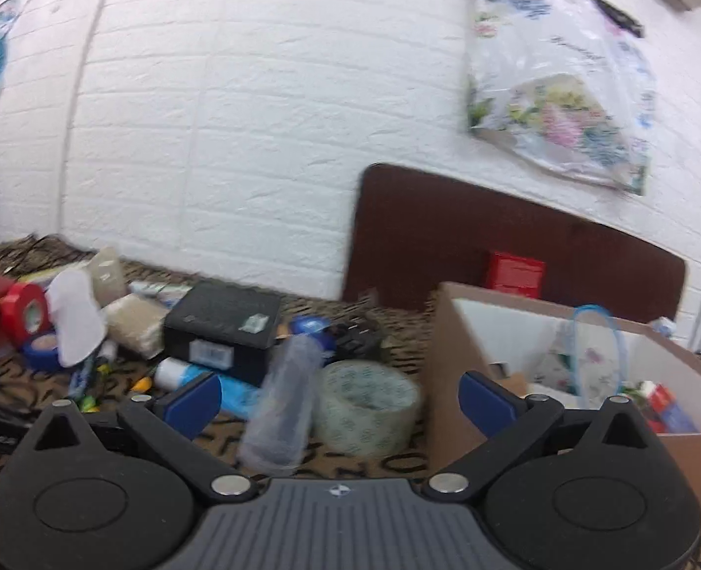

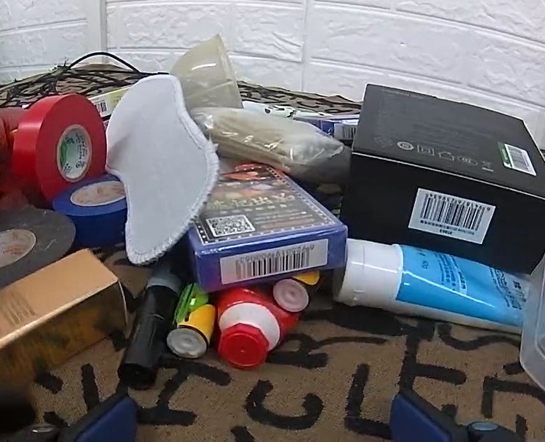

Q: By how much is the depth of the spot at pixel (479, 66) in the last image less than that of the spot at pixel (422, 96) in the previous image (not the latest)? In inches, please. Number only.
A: 3.7
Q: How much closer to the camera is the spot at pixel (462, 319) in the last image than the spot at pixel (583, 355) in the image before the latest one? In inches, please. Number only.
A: 5.7
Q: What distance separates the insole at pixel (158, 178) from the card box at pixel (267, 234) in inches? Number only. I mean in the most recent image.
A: 3.2
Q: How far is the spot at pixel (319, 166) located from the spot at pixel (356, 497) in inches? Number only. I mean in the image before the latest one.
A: 24.1
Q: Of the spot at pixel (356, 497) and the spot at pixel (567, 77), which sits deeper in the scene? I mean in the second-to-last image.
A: spot at pixel (567, 77)
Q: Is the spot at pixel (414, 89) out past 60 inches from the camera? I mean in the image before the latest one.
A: No
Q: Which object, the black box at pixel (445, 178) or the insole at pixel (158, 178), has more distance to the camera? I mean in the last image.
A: insole
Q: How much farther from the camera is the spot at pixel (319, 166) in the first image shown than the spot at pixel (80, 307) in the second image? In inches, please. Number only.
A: 17.9
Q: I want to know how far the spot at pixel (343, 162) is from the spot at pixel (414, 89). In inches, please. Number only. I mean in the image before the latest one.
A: 7.4
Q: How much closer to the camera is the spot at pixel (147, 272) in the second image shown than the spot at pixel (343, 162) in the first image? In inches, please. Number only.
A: 15.8
